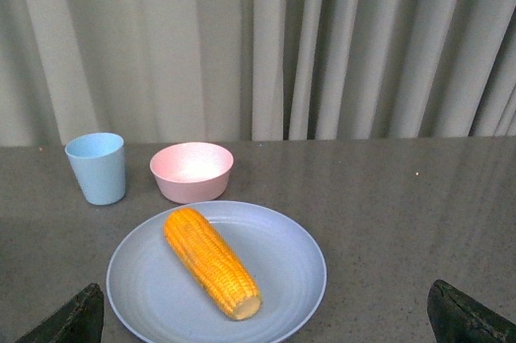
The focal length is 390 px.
[request] The corn: how wide in inches? No need to be exact.
[reply] 2
[request] camera to the plate distance pls
Answer in inches. No need to be exact.
[reply] 16
[request] Please determine how far apart the corn @ 193,239 and the plate @ 158,301 are. Answer in inches. No need to be exact.
[reply] 3
